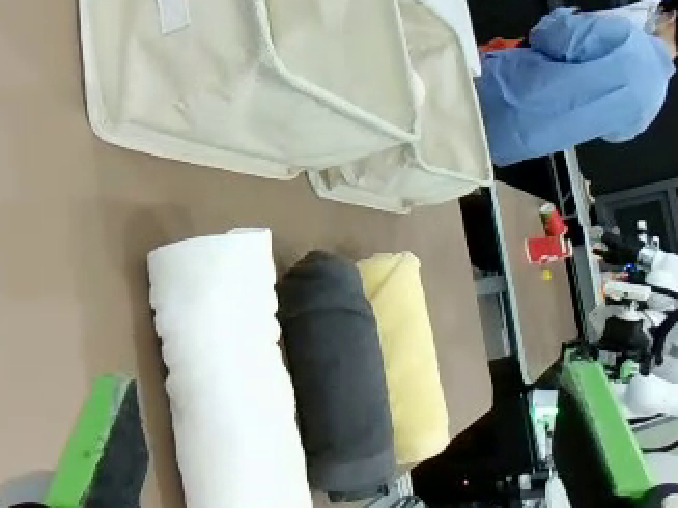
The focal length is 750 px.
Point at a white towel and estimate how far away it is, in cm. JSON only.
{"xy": [227, 386], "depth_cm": 44.3}
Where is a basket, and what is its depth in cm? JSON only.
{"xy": [239, 23], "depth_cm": 42.7}
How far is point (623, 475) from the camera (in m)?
0.112
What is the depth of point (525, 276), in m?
2.332
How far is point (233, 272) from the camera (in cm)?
46.6
